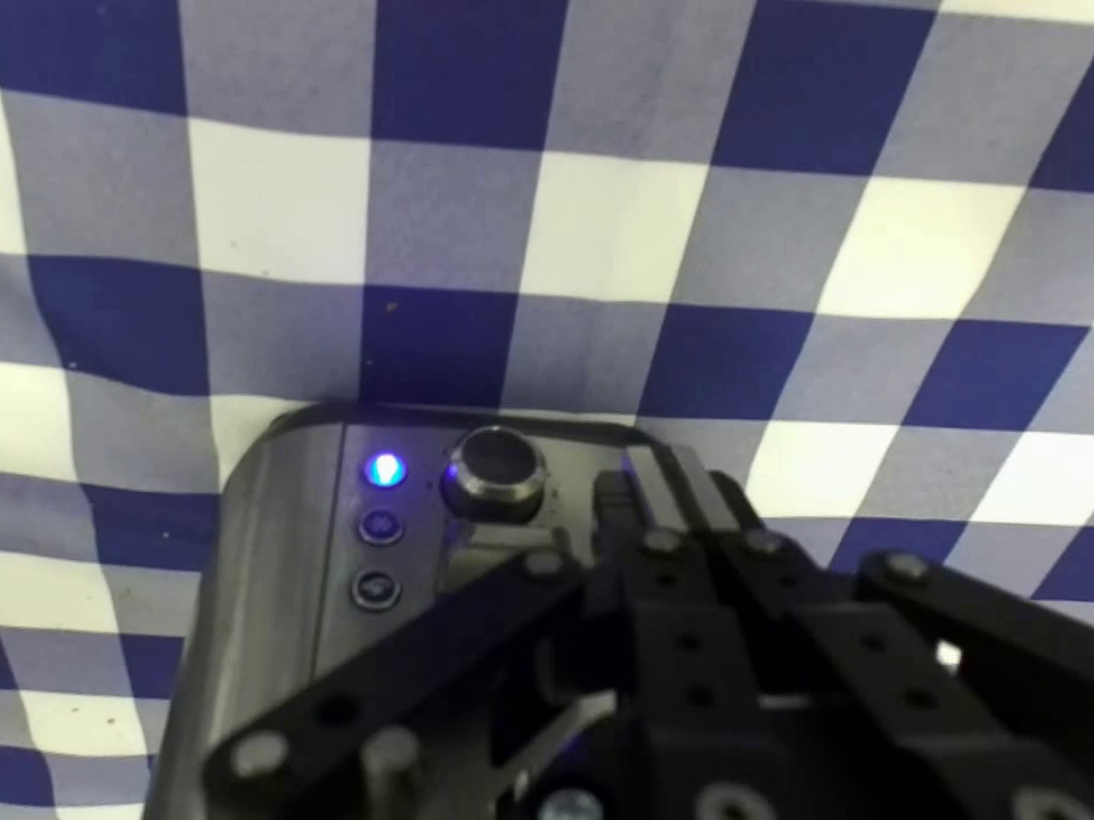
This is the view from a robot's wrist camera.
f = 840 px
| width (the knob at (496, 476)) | 2.5 centimetres |
